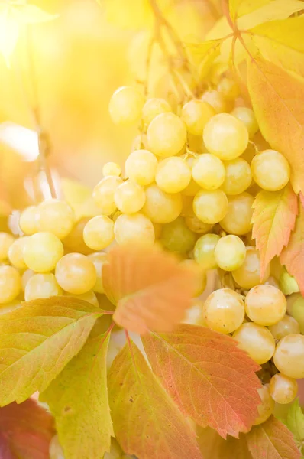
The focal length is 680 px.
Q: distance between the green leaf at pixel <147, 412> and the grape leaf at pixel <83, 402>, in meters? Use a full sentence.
The distance separating the green leaf at pixel <147, 412> and the grape leaf at pixel <83, 402> is roughly 0.024 m.
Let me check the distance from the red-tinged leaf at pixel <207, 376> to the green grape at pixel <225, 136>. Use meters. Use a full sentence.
The direct distance between the red-tinged leaf at pixel <207, 376> and the green grape at pixel <225, 136> works out to 0.088 m.
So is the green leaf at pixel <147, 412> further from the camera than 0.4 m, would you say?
no
